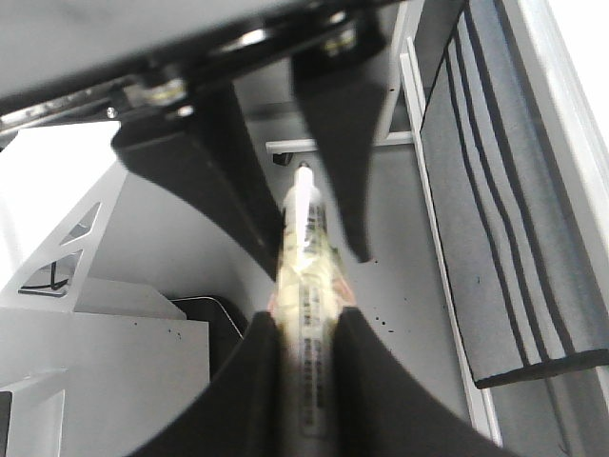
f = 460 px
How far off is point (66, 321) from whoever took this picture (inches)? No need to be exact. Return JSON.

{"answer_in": 21}

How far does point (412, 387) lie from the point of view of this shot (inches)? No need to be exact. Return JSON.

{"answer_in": 3}

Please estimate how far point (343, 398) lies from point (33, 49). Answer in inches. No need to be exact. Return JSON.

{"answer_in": 4}

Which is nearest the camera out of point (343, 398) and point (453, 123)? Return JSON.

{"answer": "point (343, 398)"}

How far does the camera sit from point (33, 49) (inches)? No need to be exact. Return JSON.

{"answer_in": 4}

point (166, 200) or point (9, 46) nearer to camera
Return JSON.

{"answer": "point (9, 46)"}

